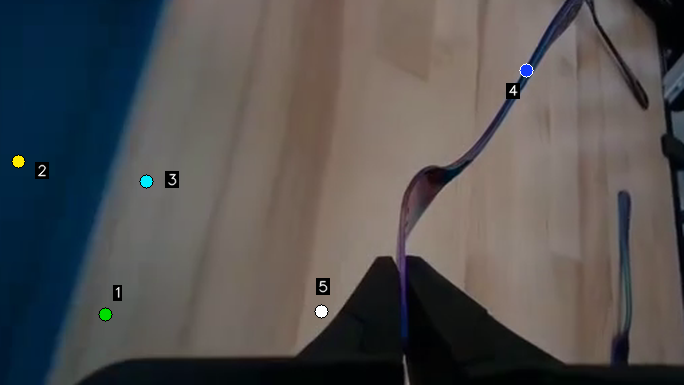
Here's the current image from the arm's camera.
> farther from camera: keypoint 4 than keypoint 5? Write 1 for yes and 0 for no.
1
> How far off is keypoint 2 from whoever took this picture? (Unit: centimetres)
16.3cm
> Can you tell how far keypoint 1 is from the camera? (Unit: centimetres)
16.7cm
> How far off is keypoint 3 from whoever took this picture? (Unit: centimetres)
18.4cm
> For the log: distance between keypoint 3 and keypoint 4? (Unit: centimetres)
30.6cm
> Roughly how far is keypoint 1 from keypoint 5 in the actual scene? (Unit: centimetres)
9.2cm
